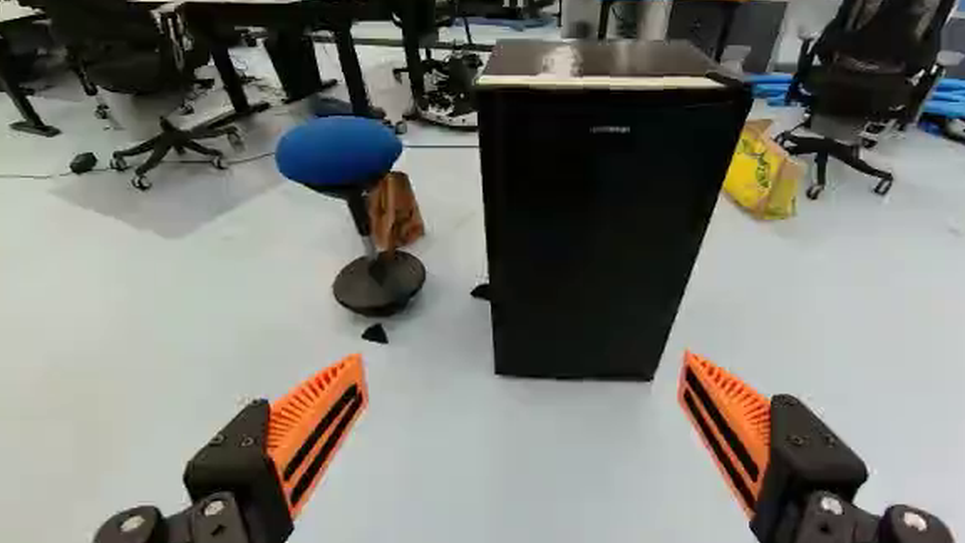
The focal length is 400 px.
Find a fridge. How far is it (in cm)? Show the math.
Location: (602, 228)
Opposite edges: (485, 206), (713, 212)
Size in the image = sqrt((713 - 485)**2 + (212 - 206)**2) = 228 px
True size ~ 43.8 cm
Distance from the camera = focal length * true size / size in the image = 400 * 43.8 / 228 = 76.8 cm
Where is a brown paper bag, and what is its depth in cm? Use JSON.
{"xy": [396, 212], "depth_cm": 151.2}
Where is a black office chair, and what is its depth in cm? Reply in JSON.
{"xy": [126, 52], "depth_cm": 179.7}
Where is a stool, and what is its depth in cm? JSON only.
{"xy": [340, 153], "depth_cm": 97.5}
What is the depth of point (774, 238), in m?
1.644
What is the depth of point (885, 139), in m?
2.457
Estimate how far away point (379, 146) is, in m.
1.011
